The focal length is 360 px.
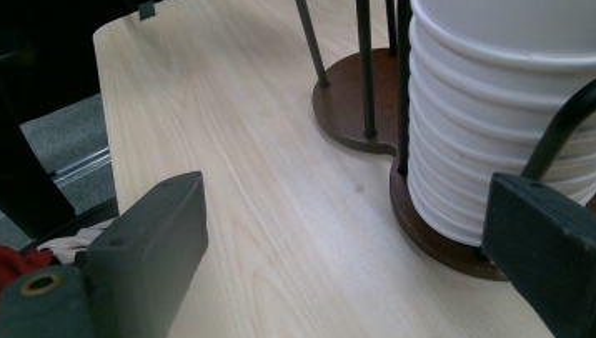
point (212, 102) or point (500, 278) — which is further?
point (212, 102)

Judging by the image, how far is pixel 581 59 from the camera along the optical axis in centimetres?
8.8

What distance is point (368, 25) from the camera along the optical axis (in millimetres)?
177

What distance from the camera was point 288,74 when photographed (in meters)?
0.320

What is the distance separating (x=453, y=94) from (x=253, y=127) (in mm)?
188

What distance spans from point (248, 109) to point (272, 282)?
0.500 ft

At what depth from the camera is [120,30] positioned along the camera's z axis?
454 millimetres

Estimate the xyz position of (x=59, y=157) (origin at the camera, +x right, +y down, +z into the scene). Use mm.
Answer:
(-908, -45, 1407)

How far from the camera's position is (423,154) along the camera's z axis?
0.163 m

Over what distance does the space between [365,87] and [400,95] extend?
3.5 cm

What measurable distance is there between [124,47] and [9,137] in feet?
0.519

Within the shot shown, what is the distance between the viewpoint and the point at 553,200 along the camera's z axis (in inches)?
3.07

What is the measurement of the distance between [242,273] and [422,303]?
9.9cm

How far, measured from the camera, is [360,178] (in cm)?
23.3

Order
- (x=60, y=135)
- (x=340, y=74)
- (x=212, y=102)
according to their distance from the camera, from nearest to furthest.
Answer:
(x=340, y=74) < (x=212, y=102) < (x=60, y=135)

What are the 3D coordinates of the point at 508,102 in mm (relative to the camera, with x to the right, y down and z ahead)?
(63, -20, 104)

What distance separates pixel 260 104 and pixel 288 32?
0.347 ft

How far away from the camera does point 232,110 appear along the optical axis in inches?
12.00

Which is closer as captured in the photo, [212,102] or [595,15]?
[595,15]

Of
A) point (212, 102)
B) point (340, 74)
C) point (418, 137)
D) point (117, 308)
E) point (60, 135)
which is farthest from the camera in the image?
point (60, 135)

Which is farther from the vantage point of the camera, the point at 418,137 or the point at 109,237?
the point at 418,137

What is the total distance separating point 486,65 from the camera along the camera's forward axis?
0.102 m

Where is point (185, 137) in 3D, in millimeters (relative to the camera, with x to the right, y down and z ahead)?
(-91, -26, 297)
